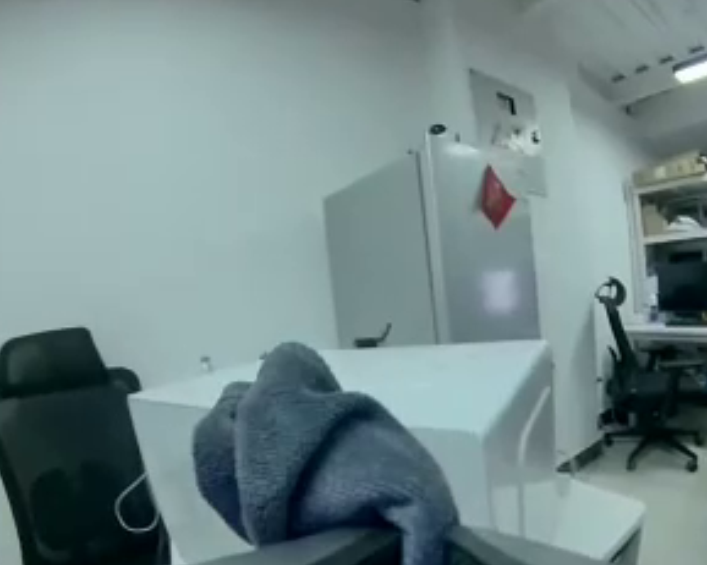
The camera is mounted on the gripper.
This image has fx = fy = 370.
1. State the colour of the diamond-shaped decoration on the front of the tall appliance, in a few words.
red
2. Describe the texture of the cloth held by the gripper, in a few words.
soft and fuzzy
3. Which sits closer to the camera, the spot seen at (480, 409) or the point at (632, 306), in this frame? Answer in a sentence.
Pretty sure it's the spot seen at (480, 409).
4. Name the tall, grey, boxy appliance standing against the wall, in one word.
refrigerator
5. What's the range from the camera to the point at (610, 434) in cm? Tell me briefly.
187 centimetres, roughly.
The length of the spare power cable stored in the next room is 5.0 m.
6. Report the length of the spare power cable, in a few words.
5.0 m
